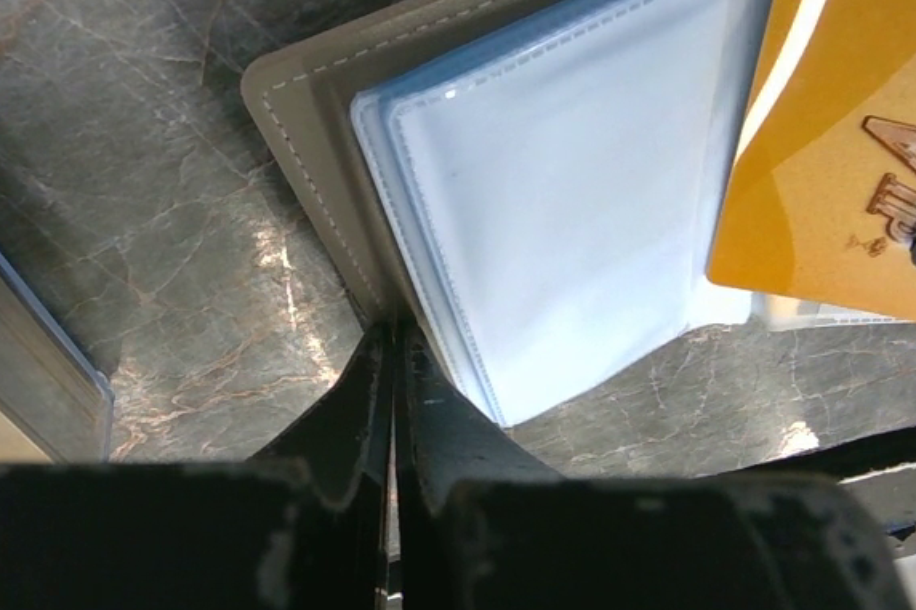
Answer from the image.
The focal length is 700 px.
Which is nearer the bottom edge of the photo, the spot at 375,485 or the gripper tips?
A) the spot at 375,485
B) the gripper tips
A)
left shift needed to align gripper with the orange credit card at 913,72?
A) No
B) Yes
A)
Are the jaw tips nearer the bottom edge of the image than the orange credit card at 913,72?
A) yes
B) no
A)
